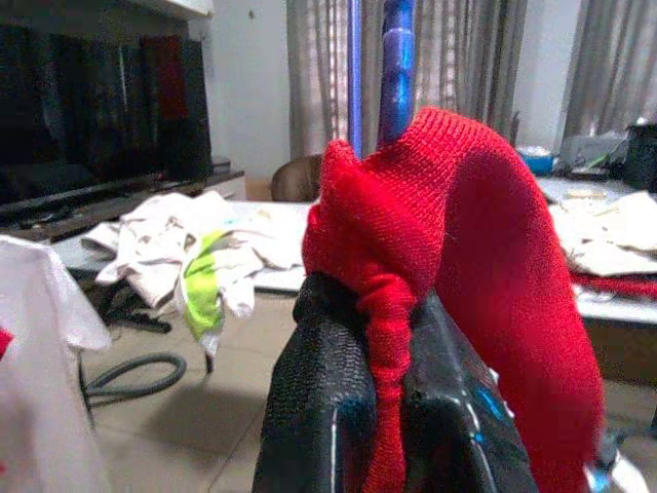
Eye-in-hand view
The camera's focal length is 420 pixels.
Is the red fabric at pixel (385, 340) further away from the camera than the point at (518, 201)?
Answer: No
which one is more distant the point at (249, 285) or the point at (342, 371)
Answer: point at (249, 285)
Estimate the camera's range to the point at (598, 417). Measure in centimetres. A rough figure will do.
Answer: 12
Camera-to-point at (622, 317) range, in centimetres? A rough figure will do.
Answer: 63
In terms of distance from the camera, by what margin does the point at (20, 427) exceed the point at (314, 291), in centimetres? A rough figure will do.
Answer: 76
